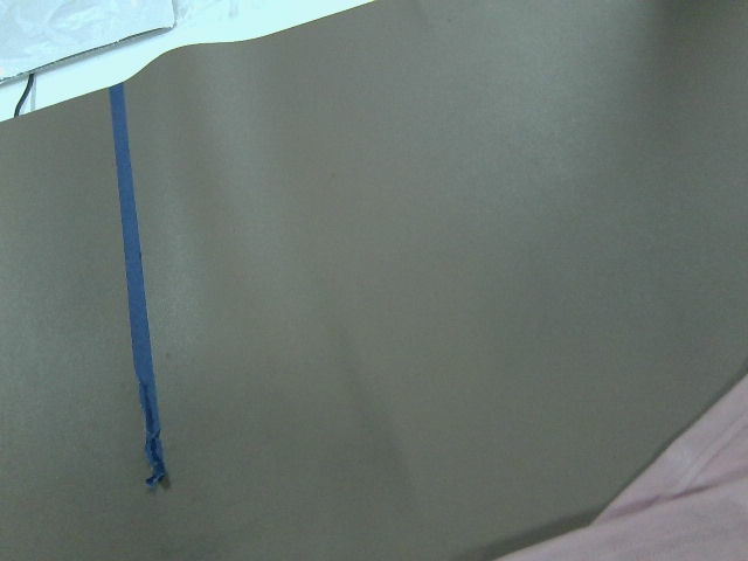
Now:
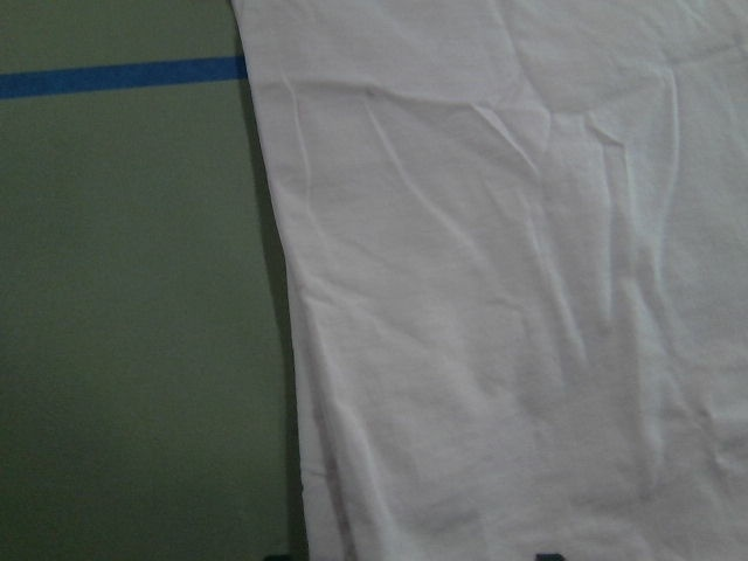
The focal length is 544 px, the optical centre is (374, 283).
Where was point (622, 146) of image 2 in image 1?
out of view
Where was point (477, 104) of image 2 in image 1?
out of view
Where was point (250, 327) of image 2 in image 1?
out of view
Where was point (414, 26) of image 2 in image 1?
out of view
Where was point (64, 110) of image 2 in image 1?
out of view
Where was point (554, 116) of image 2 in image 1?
out of view
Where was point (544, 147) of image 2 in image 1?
out of view
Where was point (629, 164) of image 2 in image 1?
out of view
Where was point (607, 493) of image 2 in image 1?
out of view
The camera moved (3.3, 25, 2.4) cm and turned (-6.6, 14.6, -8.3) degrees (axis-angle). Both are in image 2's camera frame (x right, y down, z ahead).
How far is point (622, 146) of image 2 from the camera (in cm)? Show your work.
Same point in image 1: out of view, so can't triangulate
Estimated depth ≈ 21.5 cm
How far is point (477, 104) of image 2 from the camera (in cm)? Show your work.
Same point in image 1: out of view, so can't triangulate
Estimated depth ≈ 21.0 cm
